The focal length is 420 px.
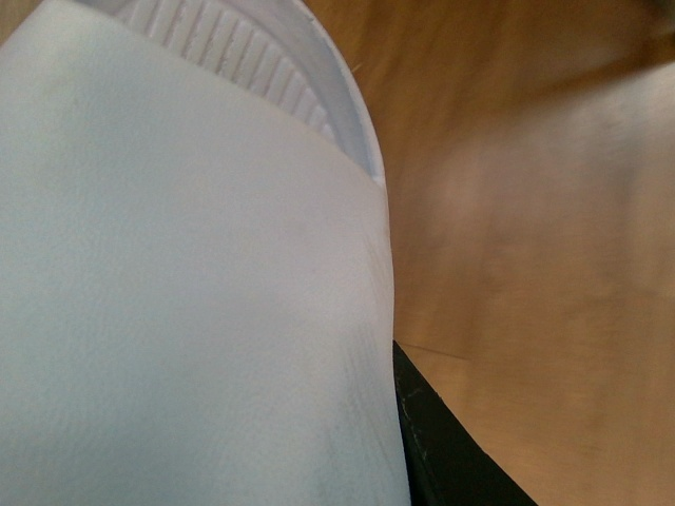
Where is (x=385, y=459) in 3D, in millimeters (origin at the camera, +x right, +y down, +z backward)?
(8, 32, -67)

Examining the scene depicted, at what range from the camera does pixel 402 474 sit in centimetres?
6.5

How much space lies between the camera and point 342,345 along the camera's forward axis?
71 mm

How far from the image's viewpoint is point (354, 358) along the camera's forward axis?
0.072 m

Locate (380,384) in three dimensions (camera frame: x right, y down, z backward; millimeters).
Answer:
(7, 22, -72)

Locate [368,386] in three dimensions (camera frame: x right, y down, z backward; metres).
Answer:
(0.005, 0.022, -0.072)

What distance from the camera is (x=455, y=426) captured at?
0.224ft

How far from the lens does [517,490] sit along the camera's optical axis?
6.0 cm

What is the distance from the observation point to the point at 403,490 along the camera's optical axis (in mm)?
67

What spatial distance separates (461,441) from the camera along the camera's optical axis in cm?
6.6

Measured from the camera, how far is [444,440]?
6.7 cm

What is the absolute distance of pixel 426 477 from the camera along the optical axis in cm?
6.1
